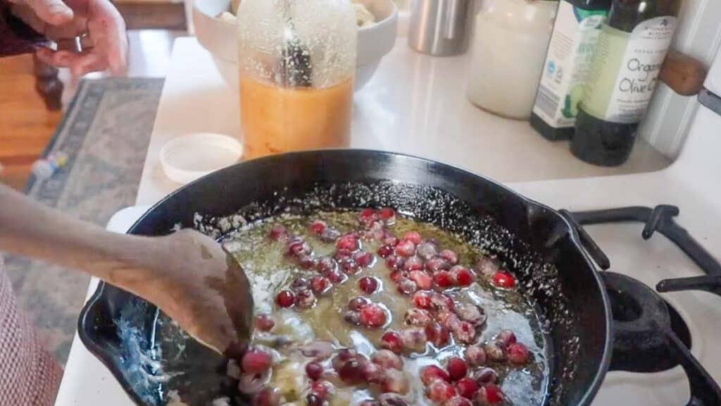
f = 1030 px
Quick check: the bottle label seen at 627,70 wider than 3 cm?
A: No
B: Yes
B
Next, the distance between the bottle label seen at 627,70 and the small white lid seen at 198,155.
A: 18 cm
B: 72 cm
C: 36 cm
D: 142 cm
C
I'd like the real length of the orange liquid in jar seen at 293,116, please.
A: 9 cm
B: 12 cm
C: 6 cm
A
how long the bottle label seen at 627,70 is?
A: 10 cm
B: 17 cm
A
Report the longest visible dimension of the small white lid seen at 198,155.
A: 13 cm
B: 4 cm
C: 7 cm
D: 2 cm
C
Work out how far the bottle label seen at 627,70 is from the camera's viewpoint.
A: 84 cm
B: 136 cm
A
